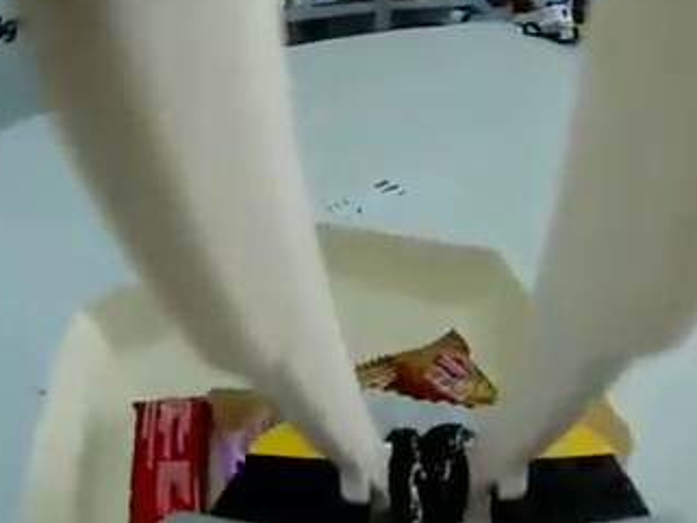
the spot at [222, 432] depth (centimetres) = 14.3
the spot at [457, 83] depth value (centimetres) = 56.5
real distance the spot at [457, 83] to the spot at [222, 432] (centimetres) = 54.6
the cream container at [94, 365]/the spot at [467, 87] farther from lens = spot at [467, 87]
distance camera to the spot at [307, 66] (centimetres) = 66.7
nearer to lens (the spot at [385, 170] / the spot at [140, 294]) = spot at [140, 294]
